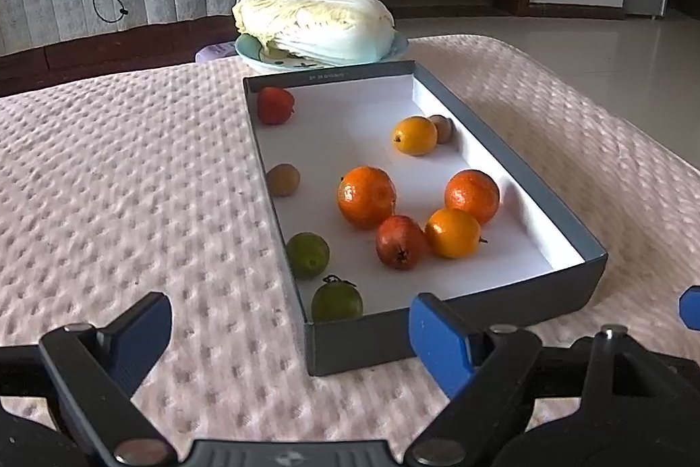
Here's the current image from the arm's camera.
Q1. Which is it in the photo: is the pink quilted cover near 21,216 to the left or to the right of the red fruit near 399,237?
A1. left

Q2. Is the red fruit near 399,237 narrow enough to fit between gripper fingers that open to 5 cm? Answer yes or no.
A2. yes

